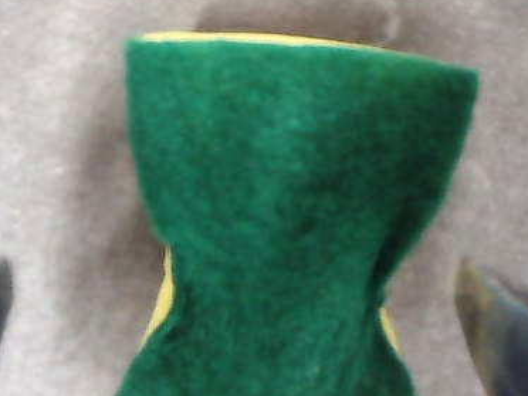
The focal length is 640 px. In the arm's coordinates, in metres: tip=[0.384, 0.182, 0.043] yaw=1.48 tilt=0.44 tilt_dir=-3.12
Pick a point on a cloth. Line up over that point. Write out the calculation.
Cloth: pixel (290, 234)
Going straight down, the gripper lands at: (242, 302)
Error right in the picture ≈ 0.009 m
Error up in the picture ≈ 0.014 m
Picture right, in the arm's axes = (cos(yaw), sin(yaw)) = (cos(1.48), sin(1.48)) = (0.091, 0.996)
Picture up, in the arm's axes = (-sin(yaw), cos(yaw)) = (-0.996, 0.091)
Move = error right × picture right + error up × picture up = 0.009 × (0.091, 0.996) + 0.014 × (-0.996, 0.091) = (-0.013, 0.010) m
Goal = tip + move = (0.384, 0.182) + (-0.013, 0.010) = (0.371, 0.192) m
Distance to move = √((-0.013)² + 0.010²) = 0.016 m
Lined up to begin with (within 0.02 m)? 0.016 < 0.02, so yes
